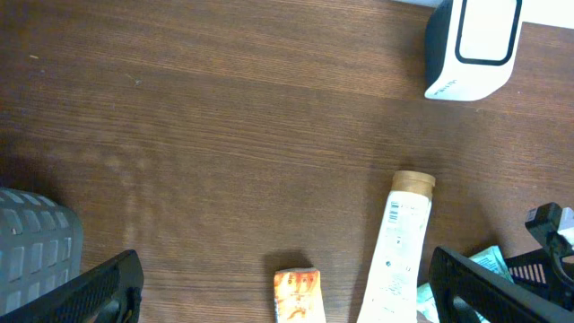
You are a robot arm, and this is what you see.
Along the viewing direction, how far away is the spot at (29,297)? roughly 22.8cm
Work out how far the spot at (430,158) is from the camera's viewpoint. roughly 39.5cm
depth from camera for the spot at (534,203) roughly 40.1cm
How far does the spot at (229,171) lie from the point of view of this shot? roughly 36.5cm
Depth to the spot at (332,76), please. roughly 39.7cm
